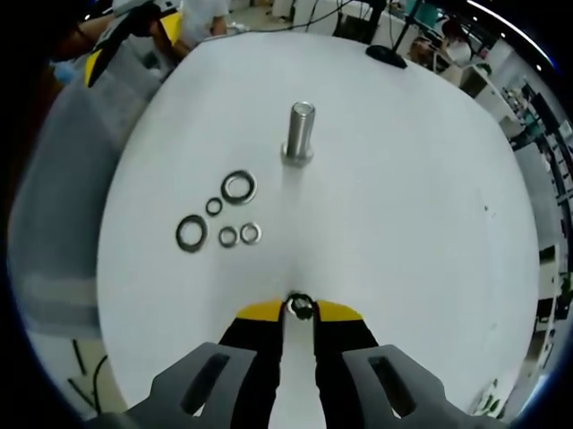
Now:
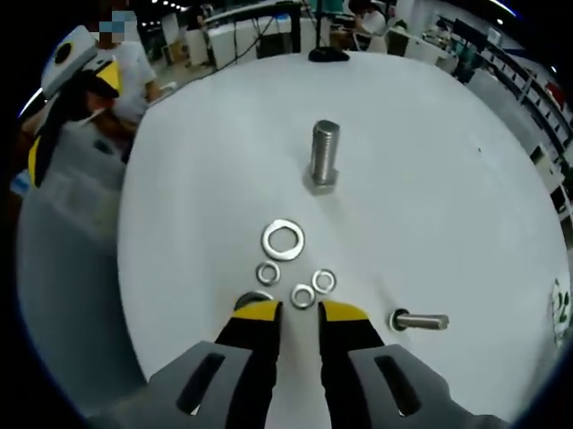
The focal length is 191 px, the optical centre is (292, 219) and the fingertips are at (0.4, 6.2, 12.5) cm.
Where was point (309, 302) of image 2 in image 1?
[232, 243]
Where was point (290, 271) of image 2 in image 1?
[232, 212]
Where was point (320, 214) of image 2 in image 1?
[280, 180]
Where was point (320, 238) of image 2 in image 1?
[269, 198]
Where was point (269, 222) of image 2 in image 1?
[236, 170]
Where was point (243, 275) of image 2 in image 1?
[198, 201]
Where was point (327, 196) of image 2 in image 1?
[294, 169]
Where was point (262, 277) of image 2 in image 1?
[210, 208]
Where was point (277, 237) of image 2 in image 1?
[237, 183]
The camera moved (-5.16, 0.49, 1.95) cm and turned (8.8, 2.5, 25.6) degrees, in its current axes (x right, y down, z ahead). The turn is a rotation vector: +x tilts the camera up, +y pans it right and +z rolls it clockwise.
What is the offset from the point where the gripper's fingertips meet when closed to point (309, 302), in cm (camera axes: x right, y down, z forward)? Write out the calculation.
In image 1: (232, 243)
Lens distortion: small
Without the rotation = (232, 243) rotated by (-8.8, -2.5, -25.6) degrees = (244, 300)
Parallax in x = 244 − 309 = -65 px
Pixels from centre = 244 − 292 = -48 px
Depth = (focal length × move right − pixels from centre × move ahead) / parallax = (191 × (-5.16) − (-48) × 1.95) / (-65) = (-985.56 − (-93.6)) / (-65) = -891.96 / (-65) = 13.7 cm
Right of the camera ≈ 1.2 cm
Down from the camera ≈ 6.5 cm
Offset = (right, down, depth) − fingertips = (1.2, 6.5, 13.7) − (0.4, 6.2, 12.5) = (0.8, 0.3, 1.2) cm
Is that point where the fingertips would close? maybe
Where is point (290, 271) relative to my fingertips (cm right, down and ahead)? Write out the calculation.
In image 1: (232, 212)
Lens distortion: small
Without the rotation = (232, 212) rotated by (-8.8, -2.5, -25.6) degrees = (231, 270)
Parallax in x = 231 − 290 = -59 px
Pixels from centre = 231 − 292 = -61 px
Depth = (focal length × move right − pixels from centre × move ahead) / parallax = (191 × (-5.16) − (-61) × 1.95) / (-59) = (-985.56 − (-118.95)) / (-59) = -866.61 / (-59) = 14.7 cm
Right of the camera = (x − centre x) × depth / focal length = (290 − 292) × 14.7 / 191 = -0.2 cm
Down from the camera = (y − centre y) × depth / focal length = (271 − 219) × 14.7 / 191 = 4.0 cm
Offset = (right, down, depth) − fingertips = (-0.2, 4.0, 14.7) − (0.4, 6.2, 12.5) = (-0.6, -2.2, 2.2) cm
Is that point where the fingertips would close? no
